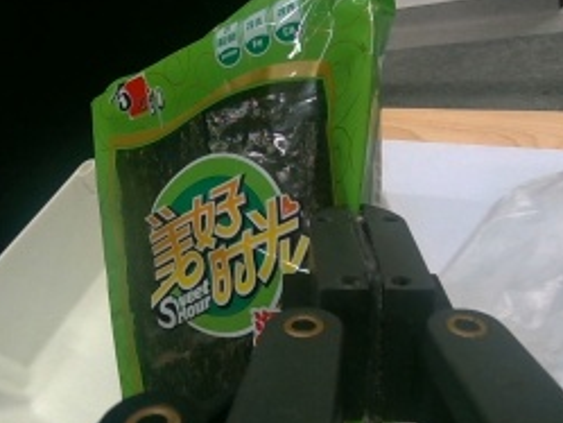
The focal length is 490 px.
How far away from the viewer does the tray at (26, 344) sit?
40.5 cm.
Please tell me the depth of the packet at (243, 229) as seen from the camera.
14.0 cm.
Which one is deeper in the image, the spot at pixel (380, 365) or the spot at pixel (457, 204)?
The spot at pixel (457, 204).
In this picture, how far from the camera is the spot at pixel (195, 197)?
15.5 cm.
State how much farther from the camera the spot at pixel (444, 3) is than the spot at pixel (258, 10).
163.1 cm.
